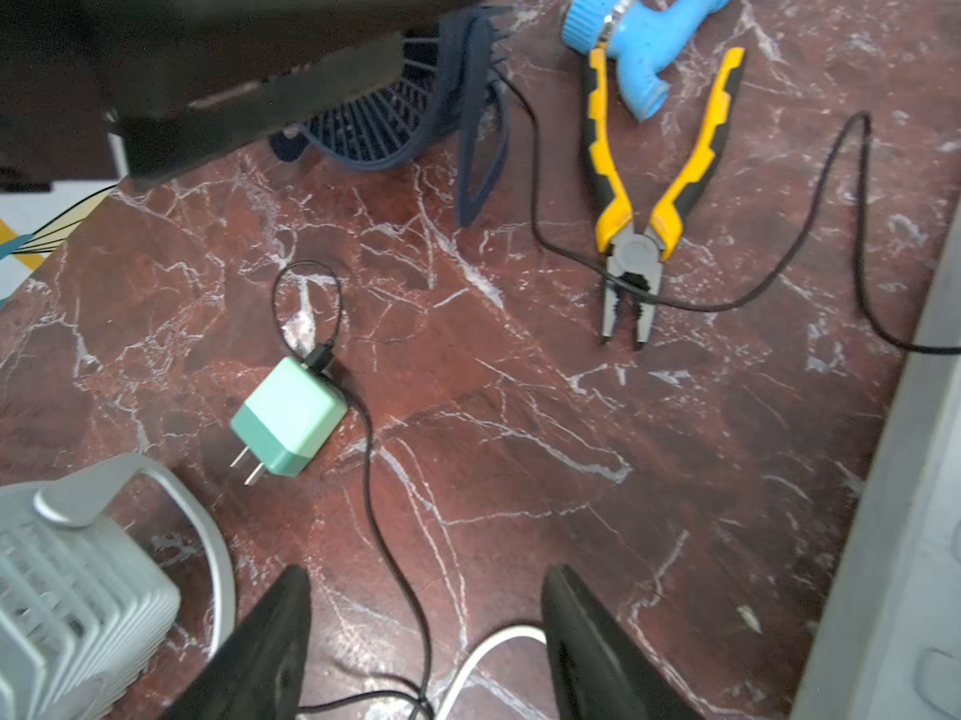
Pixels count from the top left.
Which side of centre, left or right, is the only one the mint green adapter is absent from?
right
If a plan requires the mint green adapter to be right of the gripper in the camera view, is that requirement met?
no
